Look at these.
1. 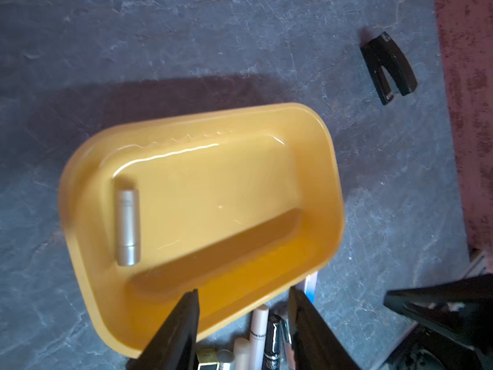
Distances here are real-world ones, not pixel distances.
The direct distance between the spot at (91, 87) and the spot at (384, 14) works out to 48 cm.
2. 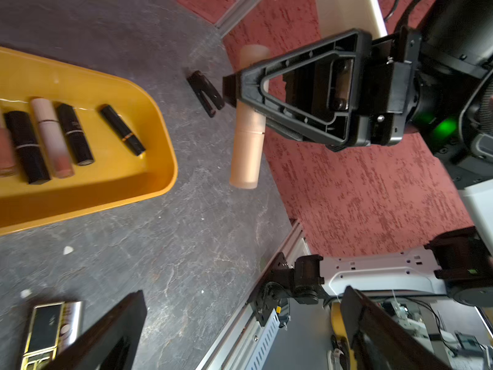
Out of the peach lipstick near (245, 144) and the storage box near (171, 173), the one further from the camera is the storage box.
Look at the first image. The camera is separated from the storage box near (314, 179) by 26 cm.
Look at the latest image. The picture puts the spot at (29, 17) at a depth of 28 cm.
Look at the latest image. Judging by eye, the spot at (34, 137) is 23 cm from the camera.
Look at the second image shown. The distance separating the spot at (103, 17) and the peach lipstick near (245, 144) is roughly 43 cm.
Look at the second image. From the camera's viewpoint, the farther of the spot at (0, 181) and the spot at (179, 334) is the spot at (179, 334).
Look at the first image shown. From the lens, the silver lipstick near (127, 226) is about 19 cm away.
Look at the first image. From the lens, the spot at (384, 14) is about 38 cm away.
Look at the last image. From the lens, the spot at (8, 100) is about 23 cm away.
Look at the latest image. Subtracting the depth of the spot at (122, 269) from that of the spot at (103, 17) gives 9 cm.
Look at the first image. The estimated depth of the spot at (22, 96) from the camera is 17 cm.
